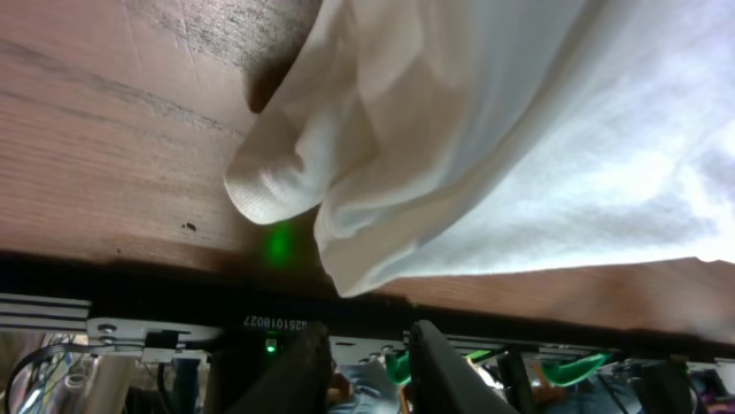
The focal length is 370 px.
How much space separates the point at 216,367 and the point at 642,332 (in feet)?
1.555

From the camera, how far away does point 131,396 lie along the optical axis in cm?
22.7

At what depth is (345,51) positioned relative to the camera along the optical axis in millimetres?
109

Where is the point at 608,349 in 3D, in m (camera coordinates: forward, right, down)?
(0.404, 0.260, 0.154)

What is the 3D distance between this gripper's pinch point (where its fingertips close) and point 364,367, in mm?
198

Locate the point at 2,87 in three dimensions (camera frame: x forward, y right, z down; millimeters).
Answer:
(115, -114, -37)

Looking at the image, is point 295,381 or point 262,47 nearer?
point 295,381

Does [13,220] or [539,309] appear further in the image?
[539,309]

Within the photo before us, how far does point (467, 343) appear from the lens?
0.329 m

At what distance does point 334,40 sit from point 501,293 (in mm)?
247

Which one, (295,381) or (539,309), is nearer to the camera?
(295,381)

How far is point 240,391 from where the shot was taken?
23.1 cm

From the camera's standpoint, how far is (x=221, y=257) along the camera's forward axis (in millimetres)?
210

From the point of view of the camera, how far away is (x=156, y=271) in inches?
8.59

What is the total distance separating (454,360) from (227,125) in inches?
4.36

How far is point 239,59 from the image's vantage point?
11.4 centimetres

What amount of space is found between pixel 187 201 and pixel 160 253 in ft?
0.177

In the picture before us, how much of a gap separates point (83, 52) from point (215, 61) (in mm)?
37

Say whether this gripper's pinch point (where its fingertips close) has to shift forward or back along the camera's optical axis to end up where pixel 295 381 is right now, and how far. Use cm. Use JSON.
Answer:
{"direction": "back", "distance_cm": 3.2}

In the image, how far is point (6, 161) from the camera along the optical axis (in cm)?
13.9

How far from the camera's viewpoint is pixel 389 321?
0.921ft

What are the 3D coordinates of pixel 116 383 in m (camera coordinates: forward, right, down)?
(0.210, -0.145, 0.100)

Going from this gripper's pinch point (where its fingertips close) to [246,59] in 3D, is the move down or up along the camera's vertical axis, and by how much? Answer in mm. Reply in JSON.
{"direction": "up", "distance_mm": 80}

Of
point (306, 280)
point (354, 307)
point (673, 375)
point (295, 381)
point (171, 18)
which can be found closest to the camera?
point (295, 381)

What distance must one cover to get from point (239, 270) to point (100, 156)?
0.344ft

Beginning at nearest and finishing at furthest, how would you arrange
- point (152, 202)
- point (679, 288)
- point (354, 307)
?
point (152, 202), point (354, 307), point (679, 288)

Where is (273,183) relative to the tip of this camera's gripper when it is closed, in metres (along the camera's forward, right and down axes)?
(0.003, -0.025, -0.040)
